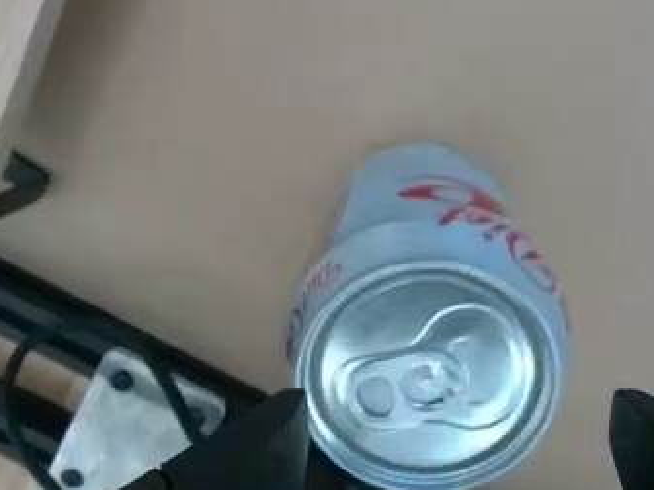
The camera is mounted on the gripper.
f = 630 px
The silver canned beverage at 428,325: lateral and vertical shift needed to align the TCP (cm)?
left 0.6 centimetres, up 1.6 centimetres
